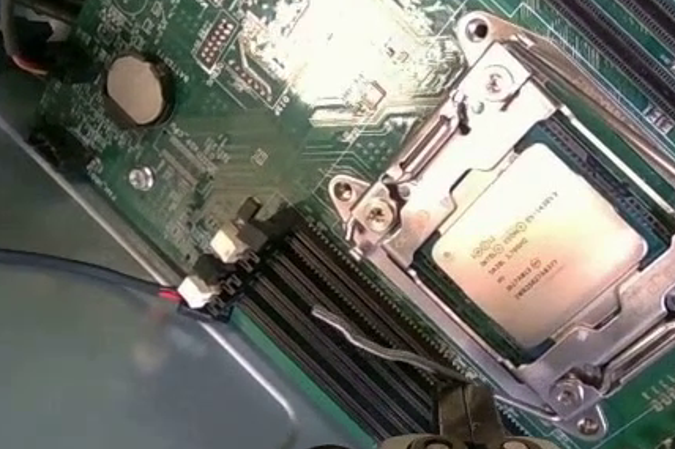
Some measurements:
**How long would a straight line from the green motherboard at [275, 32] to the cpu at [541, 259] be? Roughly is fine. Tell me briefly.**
approx 4 in

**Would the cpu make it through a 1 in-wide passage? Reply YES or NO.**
NO

